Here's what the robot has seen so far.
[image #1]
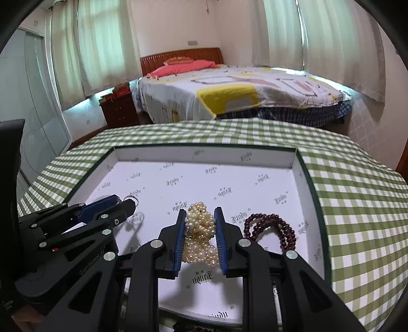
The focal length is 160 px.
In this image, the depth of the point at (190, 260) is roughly 10.5 cm.
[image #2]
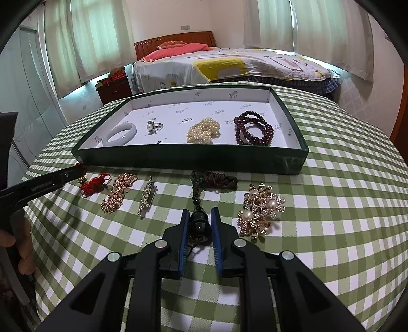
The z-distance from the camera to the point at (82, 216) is 14.1 cm.
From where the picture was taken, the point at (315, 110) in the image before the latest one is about 60.8 cm away.
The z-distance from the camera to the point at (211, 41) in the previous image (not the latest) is 191.0 cm.
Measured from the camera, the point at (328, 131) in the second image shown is 18.9 cm away.
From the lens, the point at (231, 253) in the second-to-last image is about 7.0 cm away.
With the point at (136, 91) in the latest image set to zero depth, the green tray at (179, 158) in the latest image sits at -190.3 cm.
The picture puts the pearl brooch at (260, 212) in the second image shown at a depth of 10.9 cm.
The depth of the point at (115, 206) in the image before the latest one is 12.6 cm.
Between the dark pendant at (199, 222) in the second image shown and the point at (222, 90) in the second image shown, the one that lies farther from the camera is the point at (222, 90) in the second image shown.
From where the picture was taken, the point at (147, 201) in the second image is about 14.2 cm away.
